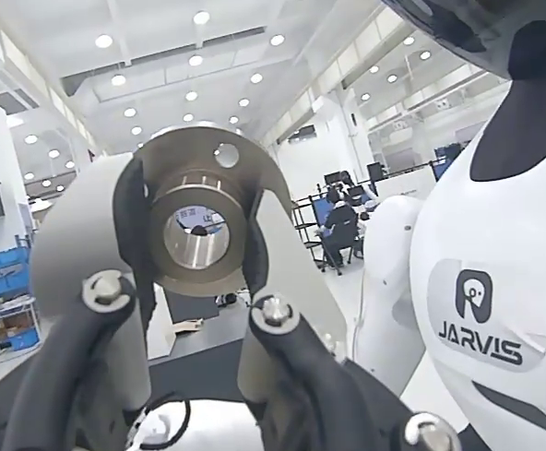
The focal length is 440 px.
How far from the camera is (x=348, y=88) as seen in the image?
8491 millimetres

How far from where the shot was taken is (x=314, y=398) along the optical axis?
0.078 m

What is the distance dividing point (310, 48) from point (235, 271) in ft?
29.359

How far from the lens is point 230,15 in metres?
7.026

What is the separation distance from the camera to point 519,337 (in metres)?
0.269

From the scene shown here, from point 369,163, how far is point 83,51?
534.6 centimetres

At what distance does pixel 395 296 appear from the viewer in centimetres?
54.1

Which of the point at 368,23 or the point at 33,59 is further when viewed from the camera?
the point at 368,23

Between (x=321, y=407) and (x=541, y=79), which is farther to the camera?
(x=541, y=79)

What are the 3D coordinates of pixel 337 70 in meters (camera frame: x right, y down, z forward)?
(1.187, -2.879, 8.410)

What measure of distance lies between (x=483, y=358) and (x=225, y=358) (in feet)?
3.444

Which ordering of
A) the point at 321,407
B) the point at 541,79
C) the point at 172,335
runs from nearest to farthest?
the point at 321,407, the point at 541,79, the point at 172,335

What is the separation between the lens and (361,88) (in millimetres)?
8556

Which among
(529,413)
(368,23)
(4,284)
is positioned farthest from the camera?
(368,23)

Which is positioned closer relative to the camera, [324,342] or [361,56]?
[324,342]

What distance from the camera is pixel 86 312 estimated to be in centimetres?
8.2

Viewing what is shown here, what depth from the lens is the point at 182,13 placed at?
657.4 cm

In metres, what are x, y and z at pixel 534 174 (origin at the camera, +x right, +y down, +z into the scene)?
(0.152, -0.030, 0.283)

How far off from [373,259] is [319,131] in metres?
8.036

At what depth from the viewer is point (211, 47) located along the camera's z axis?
7.796m

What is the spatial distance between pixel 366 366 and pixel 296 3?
305.00 inches

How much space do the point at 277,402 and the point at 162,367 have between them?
4.016 feet

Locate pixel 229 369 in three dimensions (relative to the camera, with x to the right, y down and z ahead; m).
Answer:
(-0.122, 0.402, 1.254)
